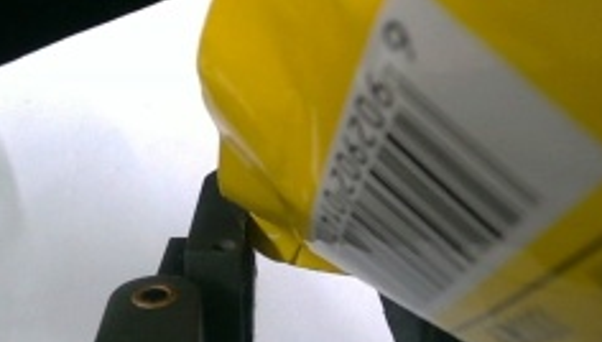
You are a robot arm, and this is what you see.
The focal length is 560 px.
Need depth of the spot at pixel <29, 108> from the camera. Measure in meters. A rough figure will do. 0.34 m
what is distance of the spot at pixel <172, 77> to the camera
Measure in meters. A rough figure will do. 0.35 m
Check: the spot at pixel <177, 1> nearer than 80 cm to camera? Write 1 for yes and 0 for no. 1
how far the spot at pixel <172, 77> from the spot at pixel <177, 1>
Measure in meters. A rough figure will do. 0.09 m
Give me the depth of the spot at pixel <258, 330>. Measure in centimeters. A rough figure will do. 23 cm
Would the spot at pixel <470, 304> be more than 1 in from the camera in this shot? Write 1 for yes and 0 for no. 1
